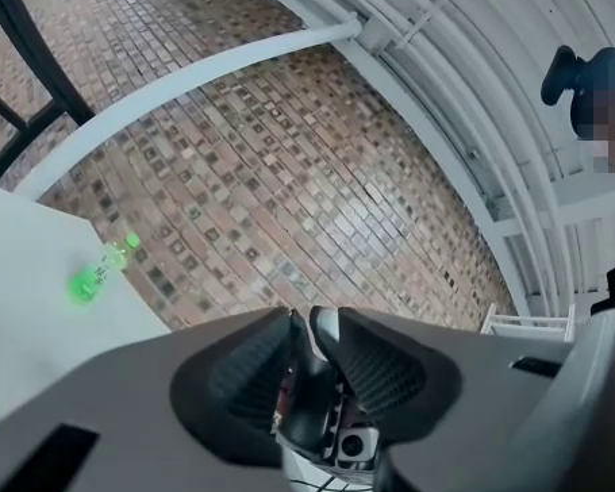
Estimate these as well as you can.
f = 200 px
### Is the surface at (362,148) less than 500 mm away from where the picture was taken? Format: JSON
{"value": false}

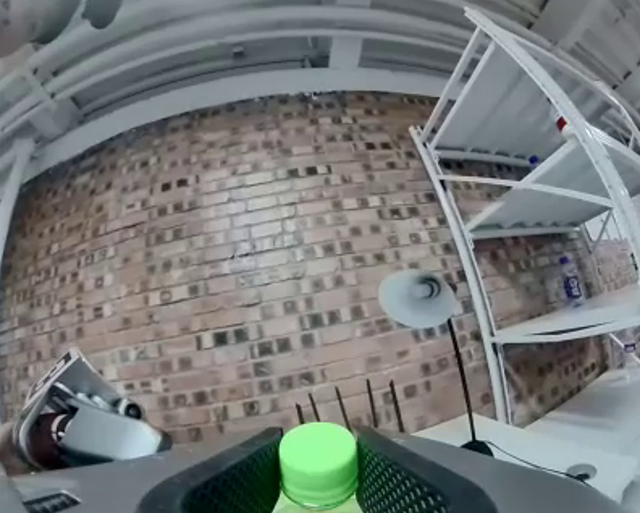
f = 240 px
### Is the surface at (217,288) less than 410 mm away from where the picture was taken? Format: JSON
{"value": false}

